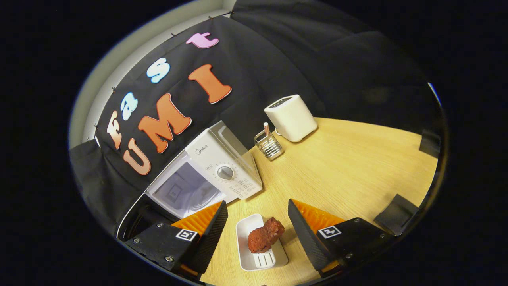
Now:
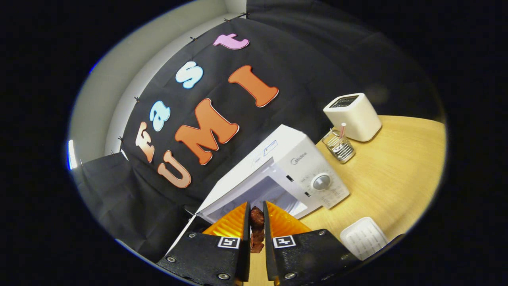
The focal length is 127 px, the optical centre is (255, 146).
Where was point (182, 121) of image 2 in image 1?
[146, 112]
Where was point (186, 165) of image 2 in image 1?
[146, 152]
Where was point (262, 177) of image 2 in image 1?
[182, 163]
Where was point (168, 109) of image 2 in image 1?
[136, 100]
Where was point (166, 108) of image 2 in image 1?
[134, 99]
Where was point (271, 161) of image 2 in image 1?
[186, 150]
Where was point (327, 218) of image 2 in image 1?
[242, 209]
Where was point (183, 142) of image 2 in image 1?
[144, 131]
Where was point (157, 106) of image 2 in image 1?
[128, 97]
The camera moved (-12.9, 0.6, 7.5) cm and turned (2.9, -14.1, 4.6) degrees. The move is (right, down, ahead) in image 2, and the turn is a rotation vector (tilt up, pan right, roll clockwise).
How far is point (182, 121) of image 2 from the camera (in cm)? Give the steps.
In image 1: (146, 112)
Lens distortion: too large to triangulate
Depth by eye ≈ 69.0 cm
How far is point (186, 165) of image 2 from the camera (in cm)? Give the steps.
In image 1: (146, 152)
Lens distortion: too large to triangulate
Depth by eye ≈ 76.2 cm
